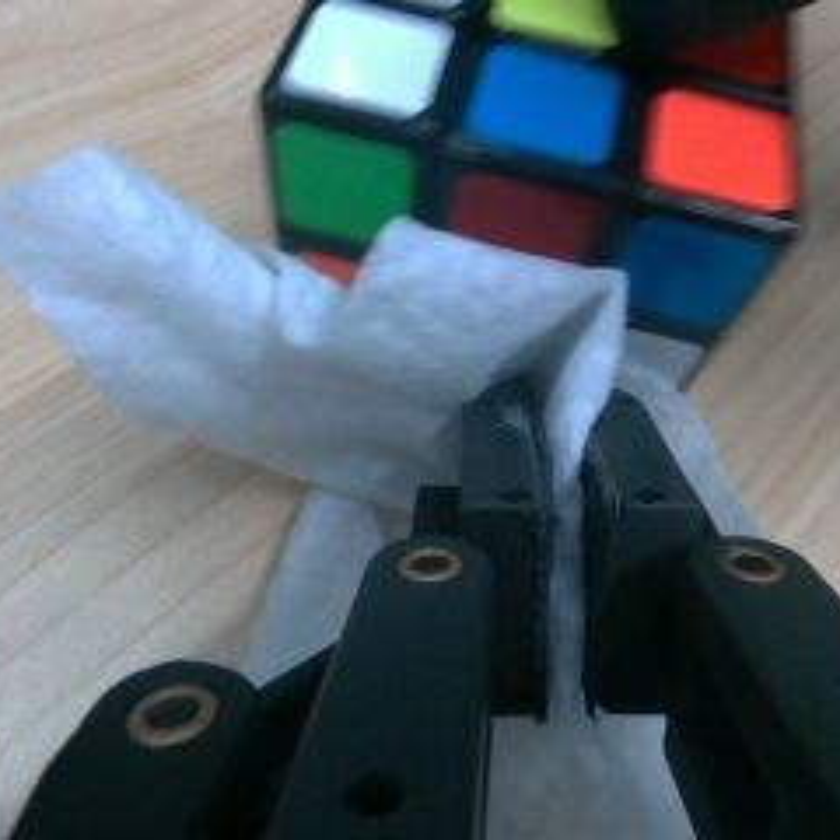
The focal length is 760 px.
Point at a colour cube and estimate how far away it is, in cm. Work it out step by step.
Pixel: (467, 113)
Edge pixels: (268, 154), (794, 205)
Size in the image = √((794 − 268)² + (205 − 154)²) = 528 px
True size ≈ 5.6 cm
Distance from the camera = focal length × true size ÷ size in the image = 760 × 5.6 ÷ 528 = 8.1 cm
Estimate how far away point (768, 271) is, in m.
0.08
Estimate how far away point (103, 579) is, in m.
0.10
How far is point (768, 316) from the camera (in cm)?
14.3
